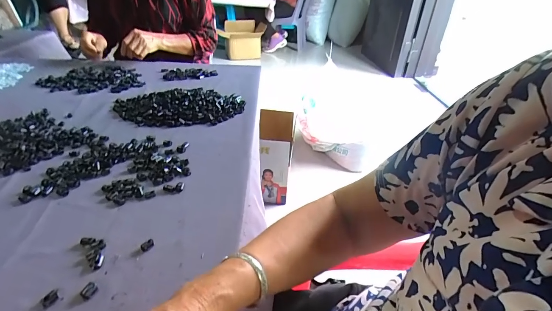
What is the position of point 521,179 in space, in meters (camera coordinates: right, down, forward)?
(0.146, 0.014, 0.176)

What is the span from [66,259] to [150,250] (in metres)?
0.092

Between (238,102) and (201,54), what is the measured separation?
43.5 centimetres

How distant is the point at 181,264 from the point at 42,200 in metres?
0.241

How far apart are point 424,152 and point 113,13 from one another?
1123mm

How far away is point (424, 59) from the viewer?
8.055 ft

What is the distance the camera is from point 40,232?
373mm

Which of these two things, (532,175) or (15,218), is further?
(15,218)

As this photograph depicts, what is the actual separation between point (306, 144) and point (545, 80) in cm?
138.3

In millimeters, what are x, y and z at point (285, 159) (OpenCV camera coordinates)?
(35, 13, 1079)

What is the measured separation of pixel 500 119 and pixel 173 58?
38.35 inches

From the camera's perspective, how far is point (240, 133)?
0.613 m

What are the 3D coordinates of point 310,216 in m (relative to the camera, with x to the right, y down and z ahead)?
(0.039, 0.070, 0.343)

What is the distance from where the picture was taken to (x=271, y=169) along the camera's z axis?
3.652 ft

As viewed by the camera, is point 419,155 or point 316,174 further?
point 316,174

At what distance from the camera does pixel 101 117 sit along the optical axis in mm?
621

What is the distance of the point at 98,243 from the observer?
14.22 inches

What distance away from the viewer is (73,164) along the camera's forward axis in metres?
0.480

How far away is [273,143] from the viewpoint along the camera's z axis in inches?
40.65

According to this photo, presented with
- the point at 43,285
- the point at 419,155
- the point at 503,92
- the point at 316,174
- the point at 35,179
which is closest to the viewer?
the point at 503,92

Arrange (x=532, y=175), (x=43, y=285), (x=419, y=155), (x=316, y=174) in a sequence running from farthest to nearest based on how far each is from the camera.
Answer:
(x=316, y=174) → (x=43, y=285) → (x=419, y=155) → (x=532, y=175)

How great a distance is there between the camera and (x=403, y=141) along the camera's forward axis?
253.6 centimetres

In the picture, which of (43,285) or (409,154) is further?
(43,285)
